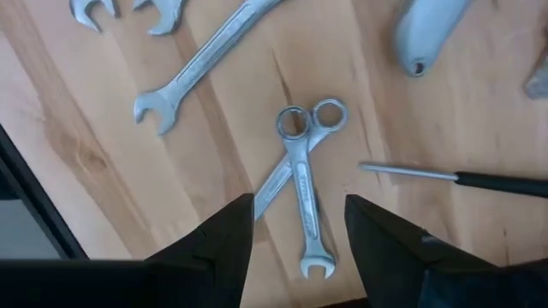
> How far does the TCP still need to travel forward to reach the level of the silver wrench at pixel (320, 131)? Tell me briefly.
Still 6.7cm.
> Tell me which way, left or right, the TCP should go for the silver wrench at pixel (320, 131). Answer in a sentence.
The answer is right.
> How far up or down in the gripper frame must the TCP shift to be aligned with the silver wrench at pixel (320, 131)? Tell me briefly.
1.1cm up in the tool frame.
